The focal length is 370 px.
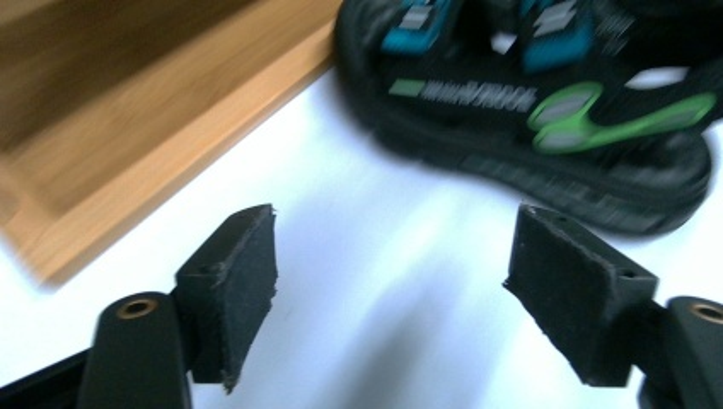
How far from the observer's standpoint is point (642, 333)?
6.7 cm

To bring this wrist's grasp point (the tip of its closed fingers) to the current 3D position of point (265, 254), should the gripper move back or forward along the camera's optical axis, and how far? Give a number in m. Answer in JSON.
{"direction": "back", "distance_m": 0.023}

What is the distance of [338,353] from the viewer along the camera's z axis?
14.4cm

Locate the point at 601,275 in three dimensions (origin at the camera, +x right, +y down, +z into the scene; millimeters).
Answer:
(45, 13, 69)

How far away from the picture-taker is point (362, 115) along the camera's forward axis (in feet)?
0.59

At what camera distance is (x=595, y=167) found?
0.496 ft

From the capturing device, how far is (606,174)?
0.15m

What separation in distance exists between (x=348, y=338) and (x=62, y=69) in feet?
0.69

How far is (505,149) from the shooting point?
15.9cm

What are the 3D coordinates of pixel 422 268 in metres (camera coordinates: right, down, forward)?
(0.026, 0.028, 0.162)

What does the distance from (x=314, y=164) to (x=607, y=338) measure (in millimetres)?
142

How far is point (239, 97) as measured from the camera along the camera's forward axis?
19.3cm

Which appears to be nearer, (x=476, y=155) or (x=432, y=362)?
(x=432, y=362)

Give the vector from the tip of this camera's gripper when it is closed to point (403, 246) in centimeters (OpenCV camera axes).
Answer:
(0.9, 1.1, 5.2)

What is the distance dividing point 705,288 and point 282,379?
184 millimetres

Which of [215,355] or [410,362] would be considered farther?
[410,362]

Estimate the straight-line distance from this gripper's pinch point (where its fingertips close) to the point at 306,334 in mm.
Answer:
63

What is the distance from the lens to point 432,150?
0.17m

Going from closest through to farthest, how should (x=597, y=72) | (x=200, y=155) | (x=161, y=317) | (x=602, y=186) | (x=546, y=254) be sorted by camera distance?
(x=161, y=317)
(x=546, y=254)
(x=597, y=72)
(x=602, y=186)
(x=200, y=155)

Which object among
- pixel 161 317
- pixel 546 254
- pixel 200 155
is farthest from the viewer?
pixel 200 155

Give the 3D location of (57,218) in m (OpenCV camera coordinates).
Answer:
(-0.130, 0.006, 0.157)

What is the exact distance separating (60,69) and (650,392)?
0.28m

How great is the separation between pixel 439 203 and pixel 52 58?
22.7 cm

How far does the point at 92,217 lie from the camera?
0.519 feet

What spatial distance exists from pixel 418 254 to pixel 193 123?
0.419ft

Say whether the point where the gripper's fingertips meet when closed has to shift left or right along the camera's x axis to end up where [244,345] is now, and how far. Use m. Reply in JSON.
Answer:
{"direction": "left", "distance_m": 0.034}

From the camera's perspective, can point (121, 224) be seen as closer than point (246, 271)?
No
